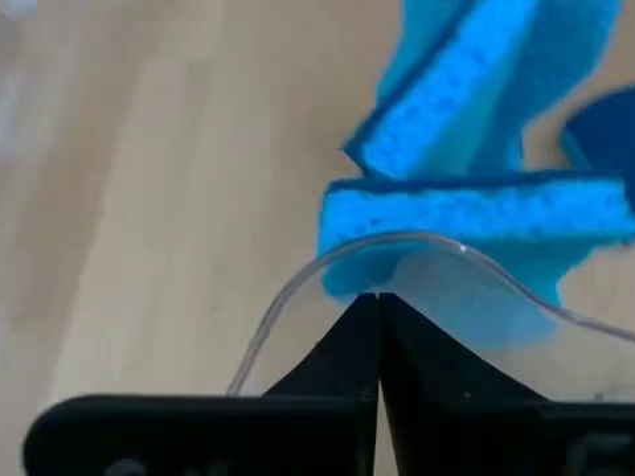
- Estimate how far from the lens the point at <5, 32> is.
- 302 mm
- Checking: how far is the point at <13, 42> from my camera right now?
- 296 mm
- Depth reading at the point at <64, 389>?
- 185 mm
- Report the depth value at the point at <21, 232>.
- 228 mm
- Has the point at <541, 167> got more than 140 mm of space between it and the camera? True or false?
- true
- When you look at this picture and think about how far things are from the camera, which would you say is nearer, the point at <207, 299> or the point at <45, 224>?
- the point at <207, 299>
